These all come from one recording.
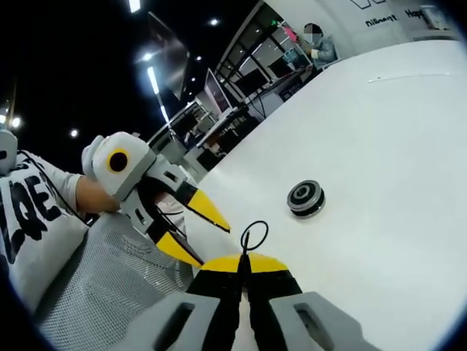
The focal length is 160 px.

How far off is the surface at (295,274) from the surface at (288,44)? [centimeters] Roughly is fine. 347cm.
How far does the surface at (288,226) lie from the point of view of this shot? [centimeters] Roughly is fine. 17cm.
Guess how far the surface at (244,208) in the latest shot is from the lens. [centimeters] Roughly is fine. 27cm.
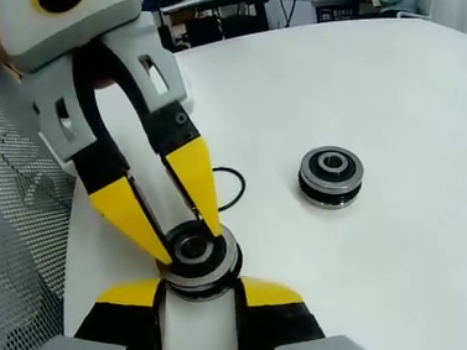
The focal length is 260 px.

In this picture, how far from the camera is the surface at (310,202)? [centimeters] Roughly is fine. 16cm.
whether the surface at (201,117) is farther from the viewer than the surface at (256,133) Yes.
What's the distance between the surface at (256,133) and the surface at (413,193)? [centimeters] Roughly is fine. 14cm.
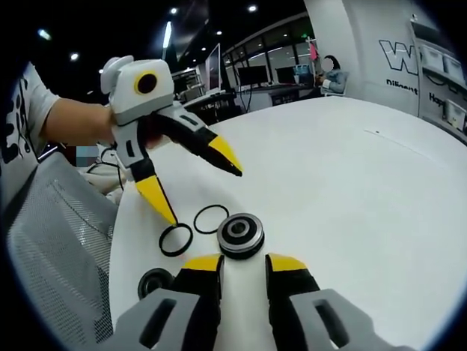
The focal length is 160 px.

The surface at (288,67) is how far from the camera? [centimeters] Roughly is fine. 222cm.
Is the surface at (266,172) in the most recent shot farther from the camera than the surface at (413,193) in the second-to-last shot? Yes.
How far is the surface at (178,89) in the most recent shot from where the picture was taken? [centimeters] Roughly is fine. 284cm.
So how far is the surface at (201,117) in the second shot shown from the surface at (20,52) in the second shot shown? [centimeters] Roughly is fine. 20cm.
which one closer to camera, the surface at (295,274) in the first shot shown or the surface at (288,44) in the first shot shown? The surface at (295,274) in the first shot shown.
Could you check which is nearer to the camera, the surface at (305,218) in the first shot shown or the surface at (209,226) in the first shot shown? The surface at (305,218) in the first shot shown.
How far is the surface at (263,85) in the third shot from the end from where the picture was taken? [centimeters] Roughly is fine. 234cm.
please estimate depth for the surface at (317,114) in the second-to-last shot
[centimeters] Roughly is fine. 24cm.
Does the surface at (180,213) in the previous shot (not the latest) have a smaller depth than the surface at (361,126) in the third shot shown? Yes.
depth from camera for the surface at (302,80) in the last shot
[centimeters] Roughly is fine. 187cm.
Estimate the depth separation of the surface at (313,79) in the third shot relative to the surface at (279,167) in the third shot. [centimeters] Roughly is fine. 143cm.
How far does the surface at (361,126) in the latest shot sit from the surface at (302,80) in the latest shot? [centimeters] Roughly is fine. 212cm.
